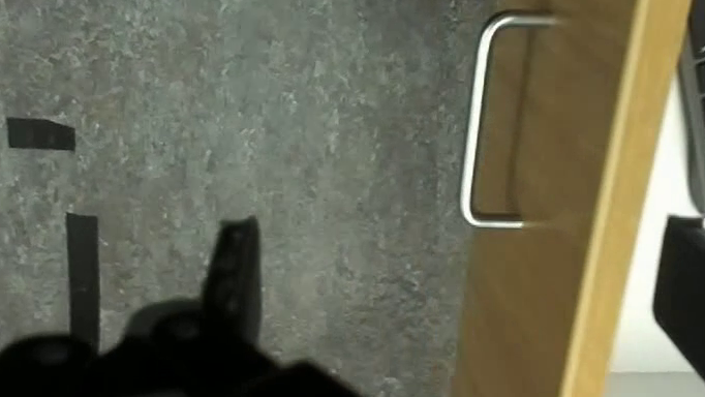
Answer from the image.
Operator: What's the additional depth of the point at <380, 93> compared with the point at <464, 187>?
A: 0.453 metres B: 0.768 metres C: 2.205 metres D: 1.301 metres
Robot: B
Operator: What's the additional depth of the point at <389, 228> compared with the point at <656, 107>?
A: 0.958 metres B: 1.608 metres C: 2.699 metres D: 0.571 metres
Robot: A
Operator: What's the additional depth of the point at <450, 54> compared with the point at <635, 233>?
A: 0.446 metres B: 0.821 metres C: 0.243 metres
Robot: B
Operator: Depth reading at the point at <79, 74>?
A: 2.132 metres B: 2.993 metres C: 1.518 metres D: 1.081 metres
Robot: D
Operator: If you measured straight from the point at <464, 187> to the point at <389, 228> with a ruler, what would you get?
A: 0.868 metres B: 0.545 metres
Robot: A
